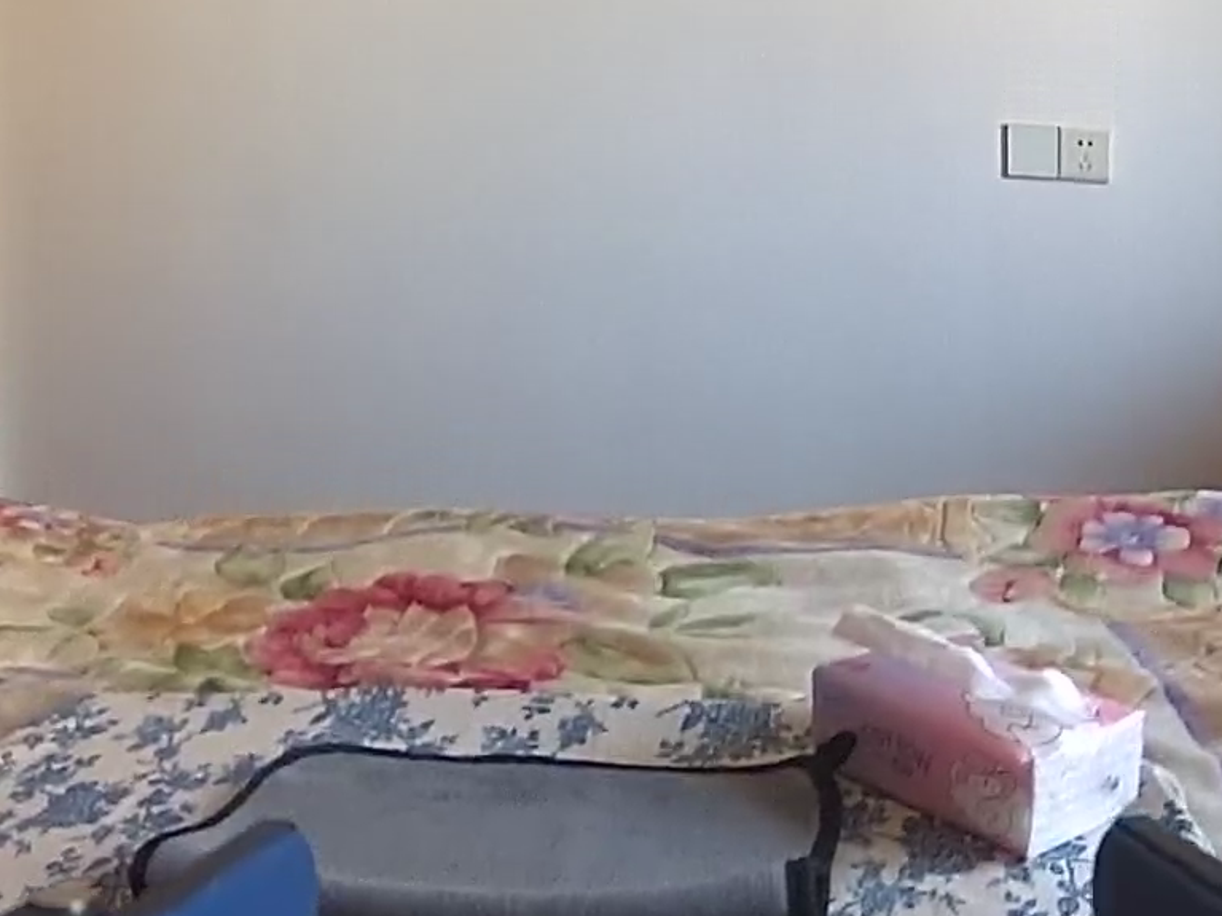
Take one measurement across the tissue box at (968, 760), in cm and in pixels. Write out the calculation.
Real size ≈ 16.5 cm
Opposite edges: (815, 729), (1135, 795)
Size in the image = √((1135 − 815)² + (795 − 729)²) = 327 px
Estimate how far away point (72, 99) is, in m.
1.710
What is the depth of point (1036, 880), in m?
0.488
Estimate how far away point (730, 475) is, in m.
1.819
